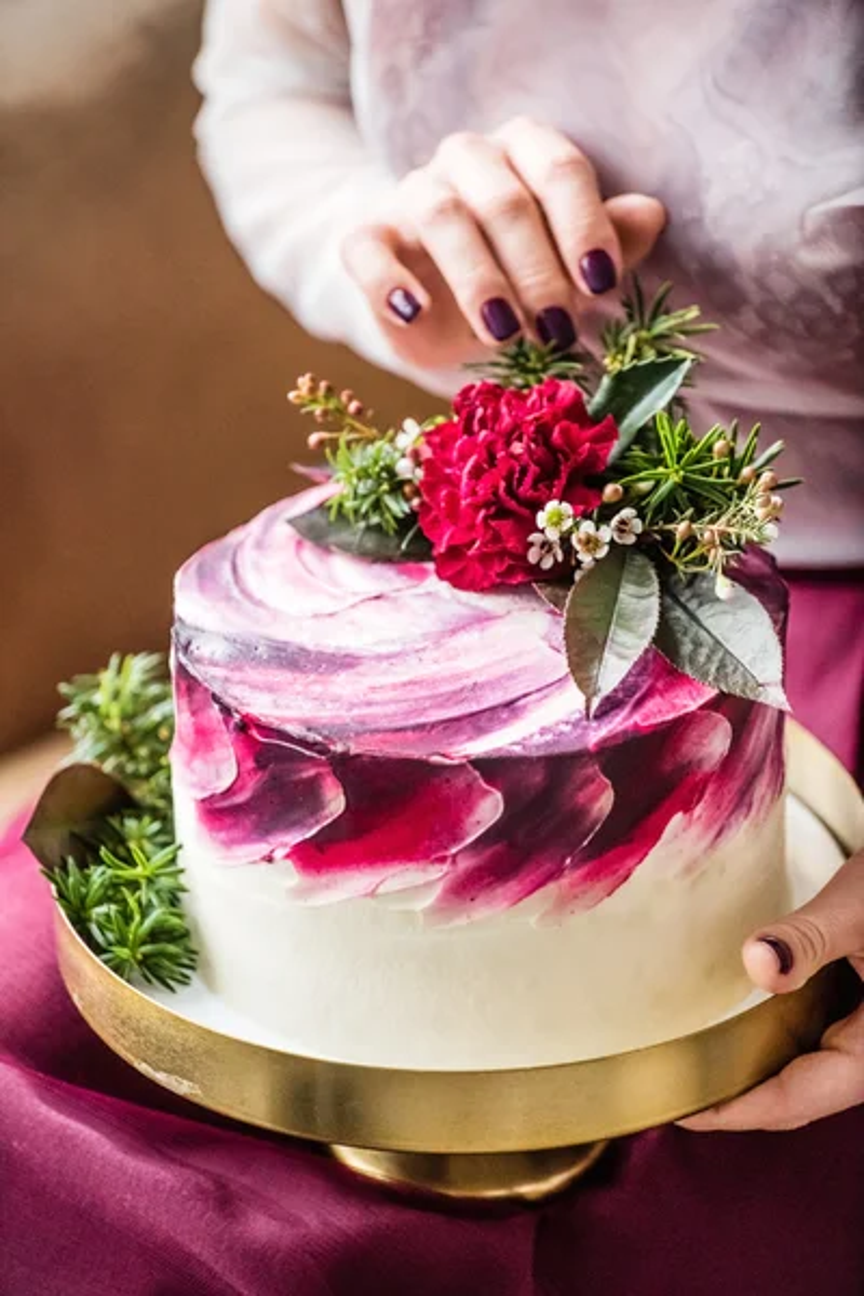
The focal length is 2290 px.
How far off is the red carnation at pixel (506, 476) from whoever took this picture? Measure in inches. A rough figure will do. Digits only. 23
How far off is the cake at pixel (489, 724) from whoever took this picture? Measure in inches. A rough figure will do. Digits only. 21
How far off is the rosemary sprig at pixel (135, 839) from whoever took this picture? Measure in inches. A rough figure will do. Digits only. 26
